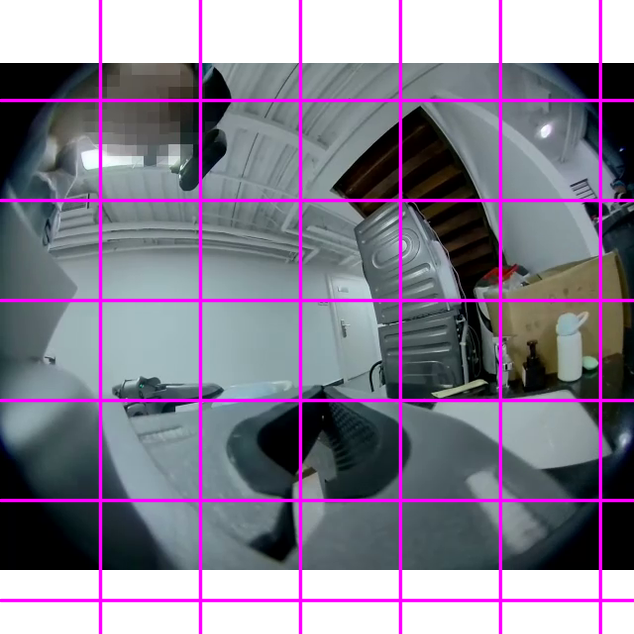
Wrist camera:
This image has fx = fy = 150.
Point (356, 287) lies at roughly 3.51 m from the camera.
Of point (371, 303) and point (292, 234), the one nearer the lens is point (292, 234).
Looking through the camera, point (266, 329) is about 2.16 m away.
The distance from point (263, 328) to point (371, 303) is 2.72 m.
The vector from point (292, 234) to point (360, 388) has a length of 2.70 m.
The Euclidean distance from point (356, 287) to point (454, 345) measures 2.96 m.
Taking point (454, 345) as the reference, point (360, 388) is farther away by 1.60 m.
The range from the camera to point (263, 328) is 2.13 m.
